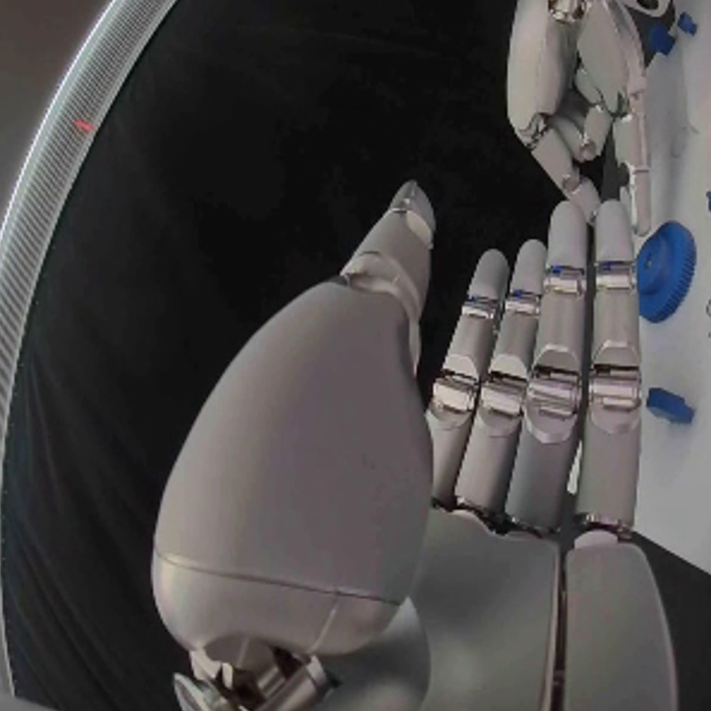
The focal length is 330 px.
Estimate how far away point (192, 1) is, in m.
0.876
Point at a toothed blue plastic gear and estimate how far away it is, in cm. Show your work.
Position in the image: (666, 266)
Edges: (666, 223), (666, 317)
Span in pixels = 317 - 223 = 94 px
Physical span: about 5.3 cm
Depth = focal length * physical span / span in pixels = 330 * 5.3 / 94 = 18.6 cm
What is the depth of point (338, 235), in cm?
69.6
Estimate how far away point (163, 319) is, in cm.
69.6
